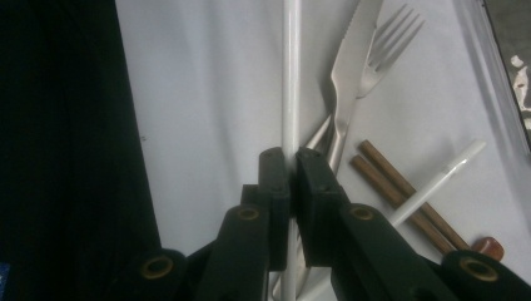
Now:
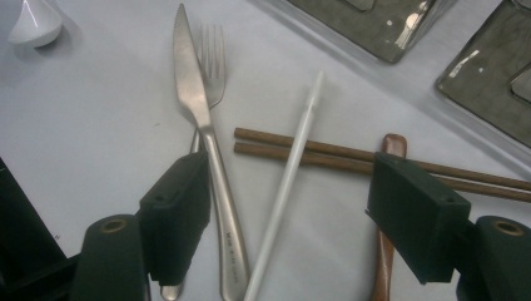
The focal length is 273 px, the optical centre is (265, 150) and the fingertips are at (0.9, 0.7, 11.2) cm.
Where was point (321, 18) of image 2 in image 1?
[510, 72]
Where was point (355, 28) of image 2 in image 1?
out of view
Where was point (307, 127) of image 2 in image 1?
[435, 190]
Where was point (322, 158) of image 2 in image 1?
[425, 225]
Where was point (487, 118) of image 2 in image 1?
out of view
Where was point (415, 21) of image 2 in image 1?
out of view
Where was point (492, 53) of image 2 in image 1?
out of view
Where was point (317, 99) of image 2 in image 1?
[460, 168]
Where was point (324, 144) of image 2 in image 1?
[436, 214]
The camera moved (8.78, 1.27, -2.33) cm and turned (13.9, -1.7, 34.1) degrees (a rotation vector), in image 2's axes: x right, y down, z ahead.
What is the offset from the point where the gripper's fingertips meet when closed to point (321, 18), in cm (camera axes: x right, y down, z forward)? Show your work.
In image 1: (510, 72)
Lens distortion: small
With the camera's turn undone = (510, 72) rotated by (-13.9, 1.7, -34.1) degrees = (438, 20)
Parallax in x = 438 − 321 = 117 px
Pixels from centre = 438 − 265 = 173 px
Depth = (focal length × move right − pixels from centre × move ahead) ÷ parallax = (273 × 8.78 − 173 × (-2.33)) ÷ 117 = (2396.94 − (-403.09)) ÷ 117 = 2800.03 ÷ 117 = 23.9 cm
Right of the camera = (x − centre x) × depth ÷ focal length = (321 − 265) × 23.9 ÷ 273 = 4.9 cm
Down from the camera = (y − centre y) × depth ÷ focal length = (18 − 150) × 23.9 ÷ 273 = -11.6 cm
Offset = (right, down, depth) − fingertips = (4.9, -11.6, 23.9) − (0.9, 0.7, 11.2) = (4.0, -12.3, 12.7) cm
Would closing now pinch that exact spot? no
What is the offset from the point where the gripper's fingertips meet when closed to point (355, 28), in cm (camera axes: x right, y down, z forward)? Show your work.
In image 1: out of view, so can't triangulate
Estimated depth ≈ 21.6 cm
Right of the camera ≈ 7.2 cm
Down from the camera ≈ -9.8 cm
Offset = (right, down, depth) − fingertips = (7.2, -9.8, 21.6) − (0.9, 0.7, 11.2) = (6.3, -10.5, 10.4) cm
Would closing now pinch that exact spot? no
